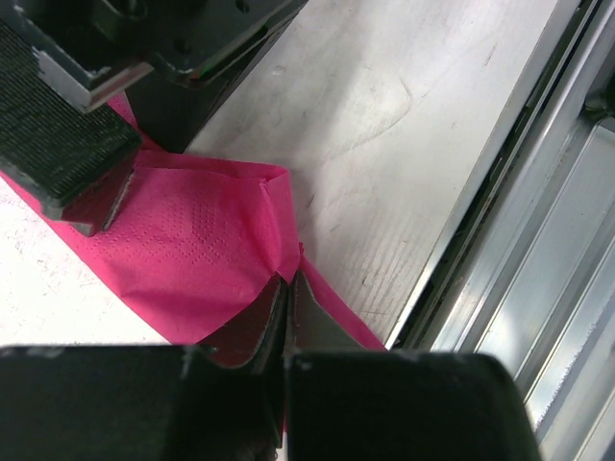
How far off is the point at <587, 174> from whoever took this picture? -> 16.1 cm
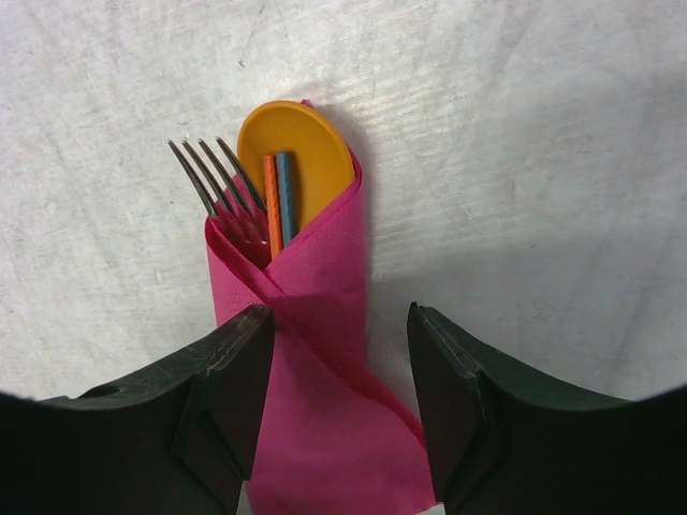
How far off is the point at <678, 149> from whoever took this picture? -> 11.3 cm
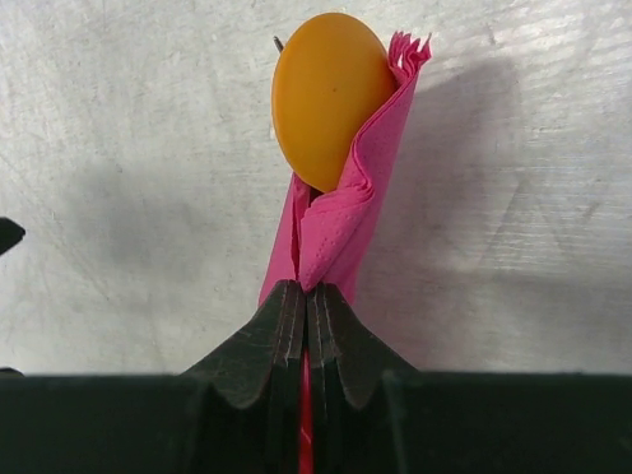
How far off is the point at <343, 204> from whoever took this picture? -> 12.3 cm
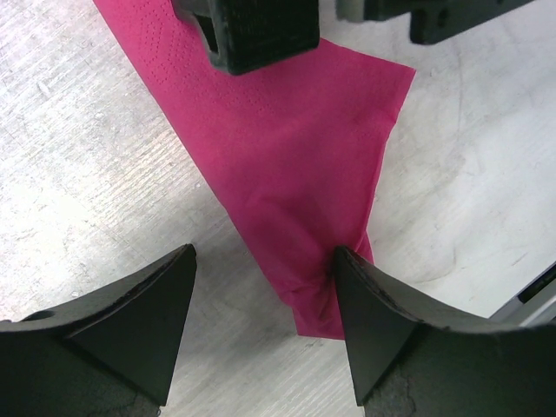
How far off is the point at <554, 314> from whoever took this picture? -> 18.9 cm
